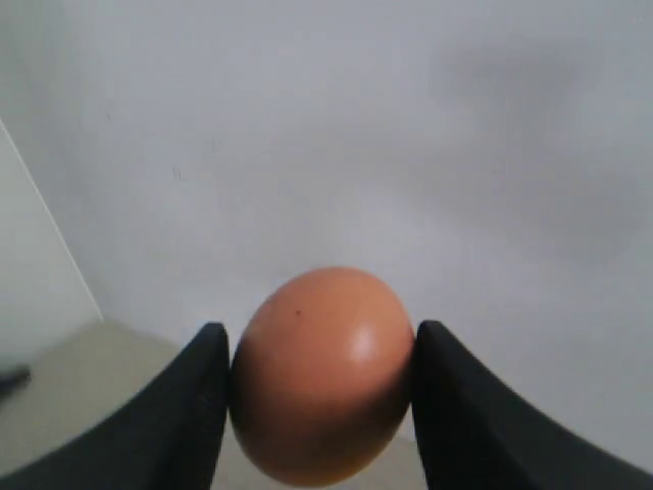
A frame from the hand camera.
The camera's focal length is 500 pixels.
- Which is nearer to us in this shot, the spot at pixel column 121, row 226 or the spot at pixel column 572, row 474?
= spot at pixel column 572, row 474
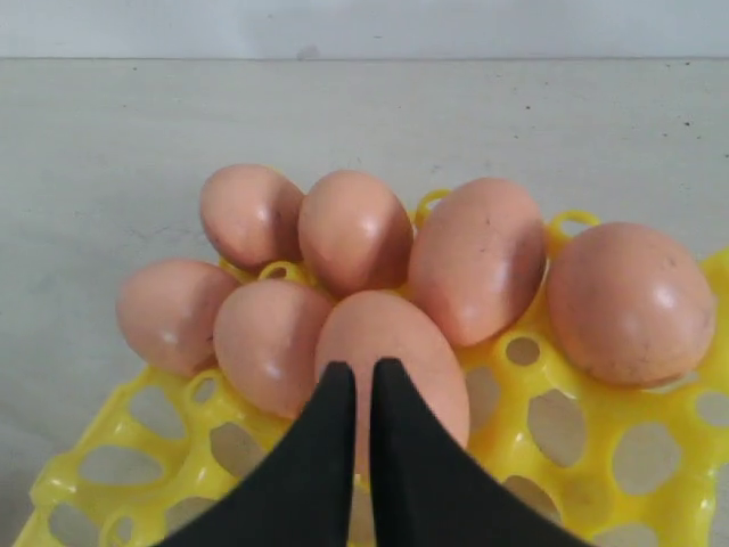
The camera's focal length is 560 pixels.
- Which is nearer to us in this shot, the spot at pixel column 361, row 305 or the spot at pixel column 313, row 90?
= spot at pixel column 361, row 305
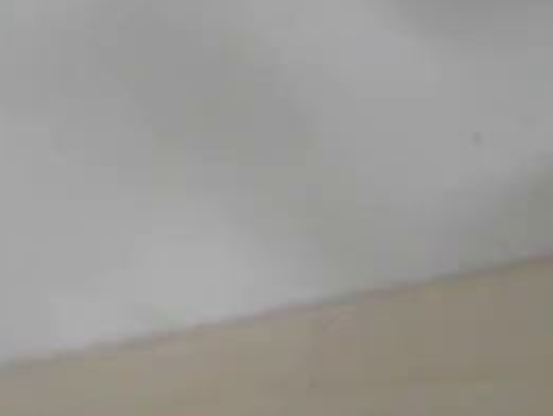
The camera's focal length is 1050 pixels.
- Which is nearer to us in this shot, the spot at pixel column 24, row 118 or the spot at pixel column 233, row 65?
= spot at pixel column 233, row 65
